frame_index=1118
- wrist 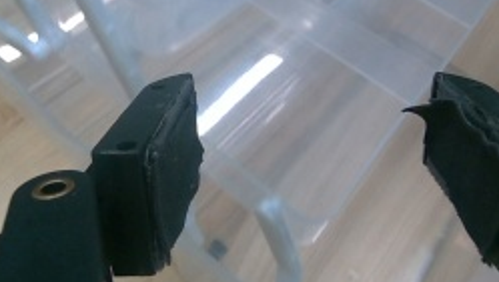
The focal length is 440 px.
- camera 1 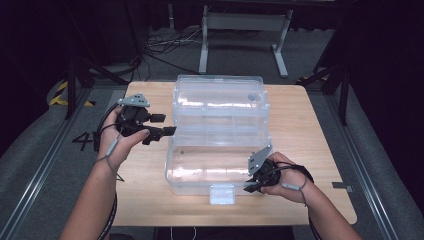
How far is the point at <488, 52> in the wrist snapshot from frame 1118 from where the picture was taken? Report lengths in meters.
approximately 0.418 metres
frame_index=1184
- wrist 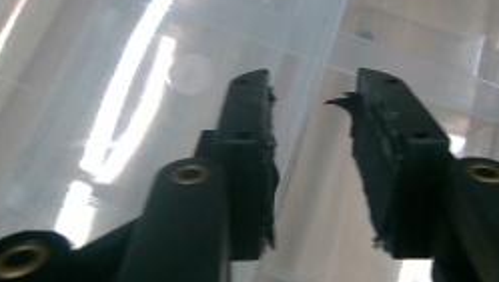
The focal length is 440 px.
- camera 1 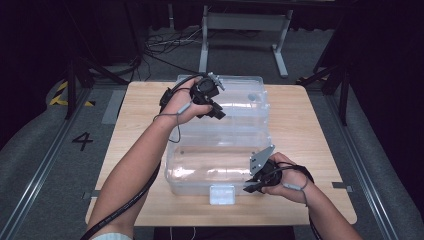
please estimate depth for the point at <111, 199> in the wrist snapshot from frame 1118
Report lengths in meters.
approximately 0.080 metres
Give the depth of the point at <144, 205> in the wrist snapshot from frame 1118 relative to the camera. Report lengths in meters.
approximately 0.079 metres
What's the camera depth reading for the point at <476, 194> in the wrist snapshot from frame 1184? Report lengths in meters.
approximately 0.069 metres
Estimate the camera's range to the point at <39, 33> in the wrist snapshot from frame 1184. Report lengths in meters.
approximately 0.315 metres
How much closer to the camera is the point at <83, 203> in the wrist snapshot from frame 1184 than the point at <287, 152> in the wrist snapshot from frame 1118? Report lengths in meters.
0.045 metres
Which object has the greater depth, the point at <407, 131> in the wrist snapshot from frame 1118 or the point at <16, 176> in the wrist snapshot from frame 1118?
the point at <407, 131> in the wrist snapshot from frame 1118
